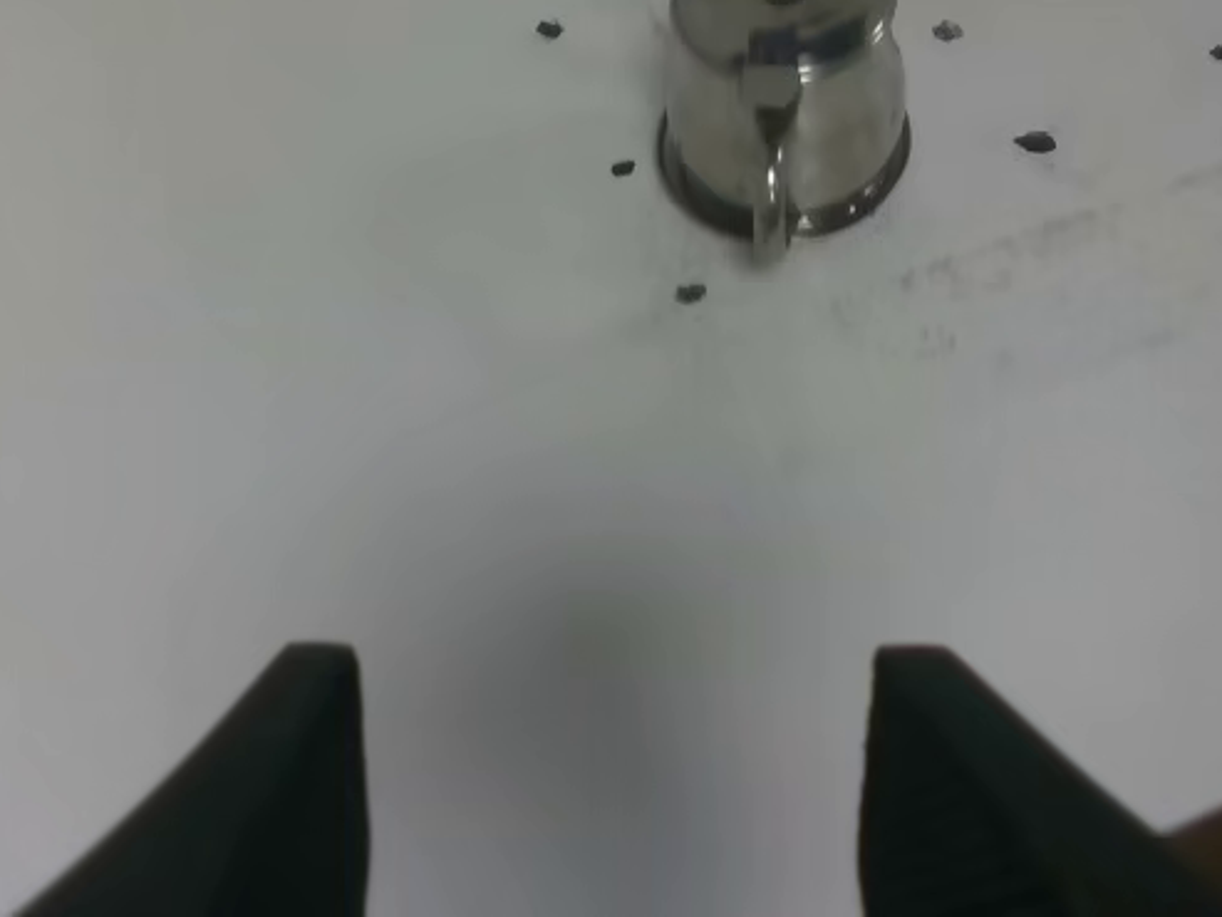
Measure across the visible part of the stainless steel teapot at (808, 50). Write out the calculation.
Actual size ≈ 7.3 cm
Edges: (667, 62), (892, 43)
Apparent size = sqrt((892 - 667)^2 + (62 - 43)^2) = 226 px
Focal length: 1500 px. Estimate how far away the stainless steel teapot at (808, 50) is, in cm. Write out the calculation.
Depth = focal length * actual size / apparent size = 1500 * 7.3 / 226 = 48.5 cm
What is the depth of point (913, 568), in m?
0.48
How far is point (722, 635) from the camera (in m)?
0.48
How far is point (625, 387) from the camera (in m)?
0.53
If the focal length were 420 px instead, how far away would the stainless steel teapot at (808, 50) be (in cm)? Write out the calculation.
Depth = focal length * actual size / apparent size = 420 * 7.3 / 226 = 13.6 cm
